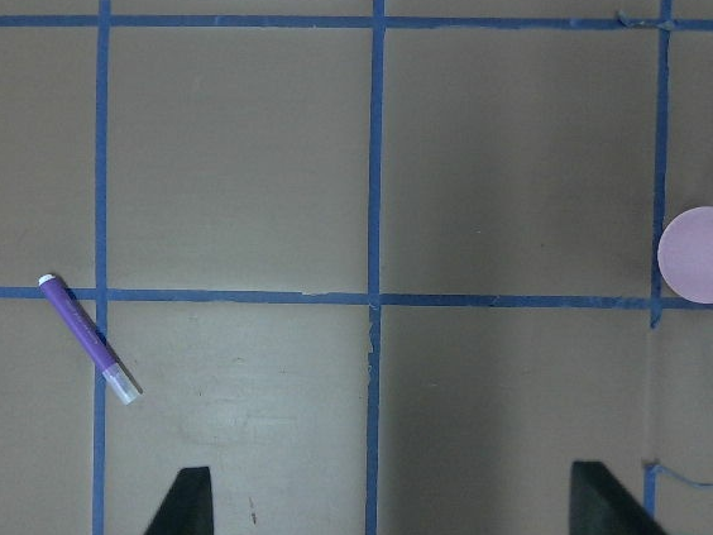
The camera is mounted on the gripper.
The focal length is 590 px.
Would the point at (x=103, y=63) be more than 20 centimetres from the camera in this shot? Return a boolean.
true

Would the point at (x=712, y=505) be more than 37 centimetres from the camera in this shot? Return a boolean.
true

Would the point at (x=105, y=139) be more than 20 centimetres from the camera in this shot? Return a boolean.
true

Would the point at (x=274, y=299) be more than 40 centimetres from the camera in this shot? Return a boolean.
true

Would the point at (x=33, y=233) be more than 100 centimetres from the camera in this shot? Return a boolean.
false

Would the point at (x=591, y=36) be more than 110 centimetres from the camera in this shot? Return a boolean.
false

